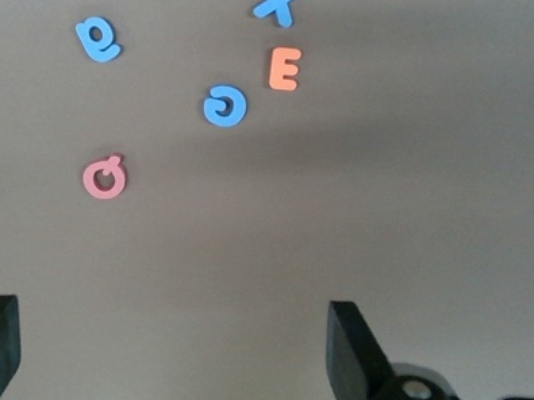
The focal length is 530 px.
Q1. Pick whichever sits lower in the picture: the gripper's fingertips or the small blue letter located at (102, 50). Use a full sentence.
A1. In the picture, the gripper's fingertips appear lower than the small blue letter located at (102, 50).

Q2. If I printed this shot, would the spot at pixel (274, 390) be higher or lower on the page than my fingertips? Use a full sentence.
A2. In the shot, the spot at pixel (274, 390) appears lower than the fingertips.

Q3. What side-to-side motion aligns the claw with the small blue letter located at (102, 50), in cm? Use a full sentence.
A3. The arm's lateral step to align the jaws with the small blue letter located at (102, 50) is 6.8 centimeters left.

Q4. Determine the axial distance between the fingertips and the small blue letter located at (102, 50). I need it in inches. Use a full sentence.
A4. The small blue letter located at (102, 50) lies ahead of the gripper tips, along the gripper axis, by 9.2 inches.

